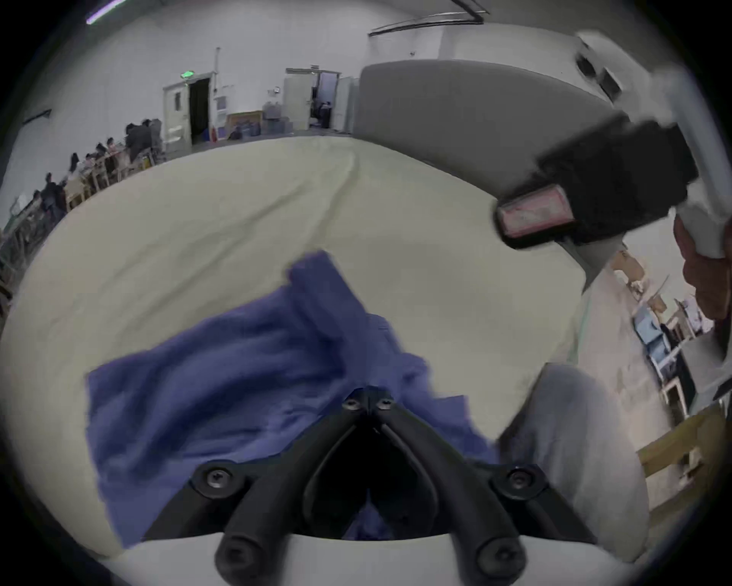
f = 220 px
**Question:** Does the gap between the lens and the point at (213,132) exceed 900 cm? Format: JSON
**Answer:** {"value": false}

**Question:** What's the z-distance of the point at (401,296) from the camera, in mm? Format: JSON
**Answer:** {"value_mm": 236}

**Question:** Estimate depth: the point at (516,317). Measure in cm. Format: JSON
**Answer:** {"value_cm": 25}

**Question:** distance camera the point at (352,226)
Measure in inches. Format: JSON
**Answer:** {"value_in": 13}

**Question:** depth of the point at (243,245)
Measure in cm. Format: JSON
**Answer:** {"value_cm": 25}

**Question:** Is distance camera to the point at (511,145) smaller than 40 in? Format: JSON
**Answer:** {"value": true}

